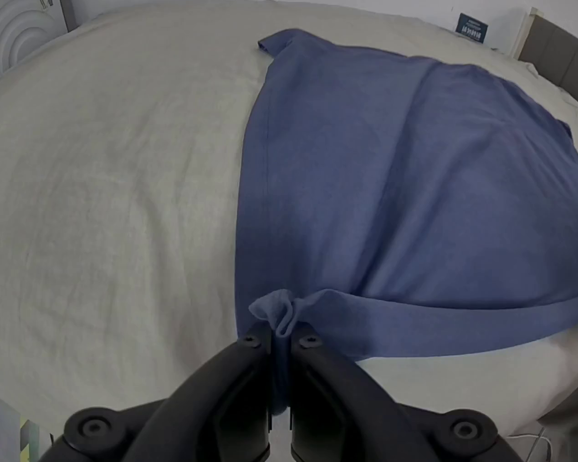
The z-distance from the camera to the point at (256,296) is 13.2 centimetres.
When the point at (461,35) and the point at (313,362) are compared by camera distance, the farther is the point at (461,35).
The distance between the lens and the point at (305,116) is 21.5 centimetres.
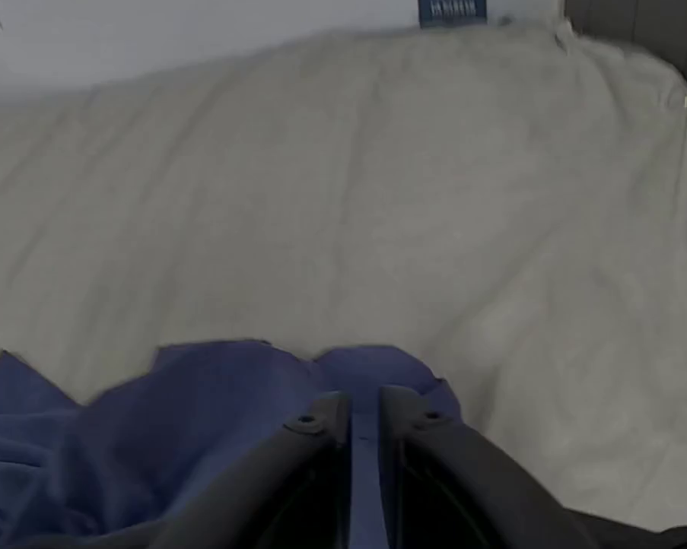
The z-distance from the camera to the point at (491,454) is 7.7 centimetres.
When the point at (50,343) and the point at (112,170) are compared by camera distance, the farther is the point at (112,170).
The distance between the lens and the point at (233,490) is 7.0 centimetres.
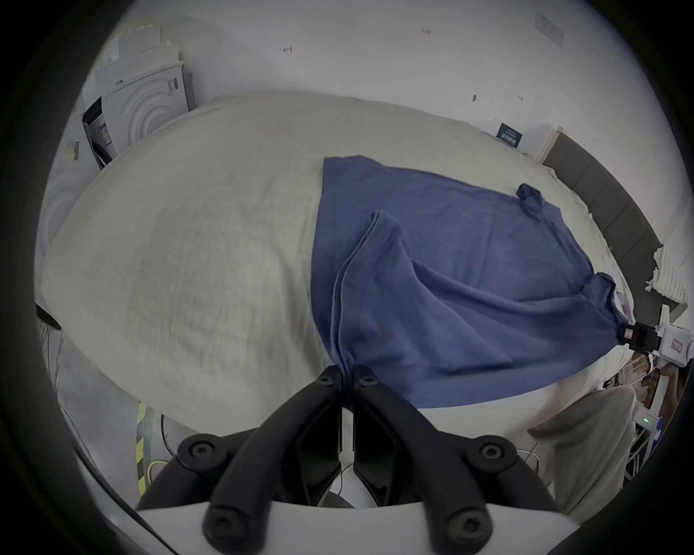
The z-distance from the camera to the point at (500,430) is 13.0 centimetres.
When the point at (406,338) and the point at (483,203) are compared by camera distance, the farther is the point at (483,203).
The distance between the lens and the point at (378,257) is 19.0 centimetres.
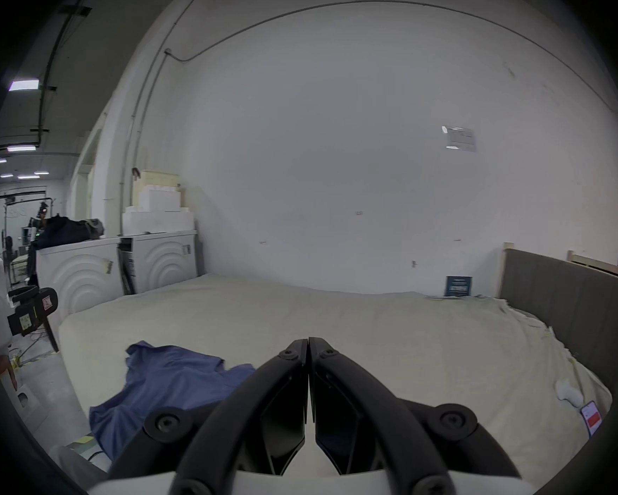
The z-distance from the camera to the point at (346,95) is 107.0 centimetres.
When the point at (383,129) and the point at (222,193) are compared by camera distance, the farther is the point at (222,193).
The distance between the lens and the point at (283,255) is 132.5 centimetres.
